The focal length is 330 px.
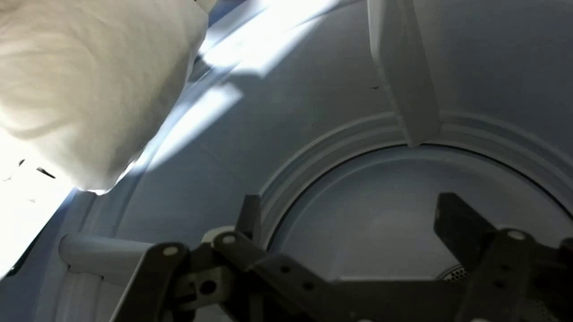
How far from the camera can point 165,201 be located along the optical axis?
0.576 m

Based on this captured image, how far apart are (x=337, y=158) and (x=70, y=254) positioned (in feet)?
1.740

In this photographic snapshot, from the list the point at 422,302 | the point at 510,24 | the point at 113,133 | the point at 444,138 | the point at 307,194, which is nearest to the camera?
the point at 422,302

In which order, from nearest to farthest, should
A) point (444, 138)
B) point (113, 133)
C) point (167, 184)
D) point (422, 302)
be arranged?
point (422, 302) < point (113, 133) < point (167, 184) < point (444, 138)

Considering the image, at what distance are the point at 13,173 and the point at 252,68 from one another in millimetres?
384

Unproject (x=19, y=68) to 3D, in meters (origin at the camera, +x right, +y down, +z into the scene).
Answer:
(-0.194, -0.068, 0.237)

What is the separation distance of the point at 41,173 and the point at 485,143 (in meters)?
0.672

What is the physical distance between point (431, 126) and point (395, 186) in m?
0.166

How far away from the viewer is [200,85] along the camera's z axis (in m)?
0.549

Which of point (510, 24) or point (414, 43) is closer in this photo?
point (510, 24)

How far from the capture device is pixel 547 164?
1.778ft

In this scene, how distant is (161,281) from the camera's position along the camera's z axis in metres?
0.094

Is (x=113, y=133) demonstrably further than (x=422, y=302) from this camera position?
Yes

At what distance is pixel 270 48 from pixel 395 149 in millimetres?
359

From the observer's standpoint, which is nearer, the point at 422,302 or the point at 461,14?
the point at 422,302

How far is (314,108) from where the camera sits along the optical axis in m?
0.655

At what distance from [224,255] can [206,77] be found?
48.6 centimetres

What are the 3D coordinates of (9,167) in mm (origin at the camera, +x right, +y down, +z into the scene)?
(-216, 3, 254)

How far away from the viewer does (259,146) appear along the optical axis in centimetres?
67.7

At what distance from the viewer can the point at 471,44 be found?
0.479 metres

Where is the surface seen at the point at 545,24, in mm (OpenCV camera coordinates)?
(317, -171, 406)

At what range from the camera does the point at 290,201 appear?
78.5cm

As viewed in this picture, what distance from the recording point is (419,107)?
58.0 cm
